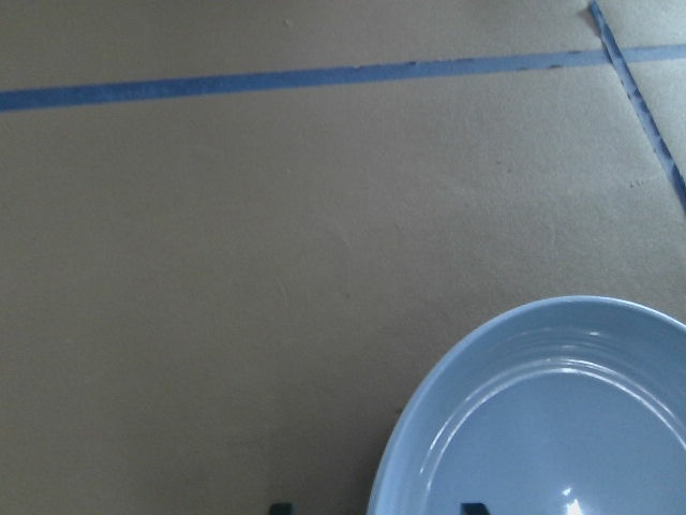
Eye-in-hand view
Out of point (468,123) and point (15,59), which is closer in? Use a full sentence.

In the depth comparison of point (468,123) and point (15,59), the closer one is point (15,59).

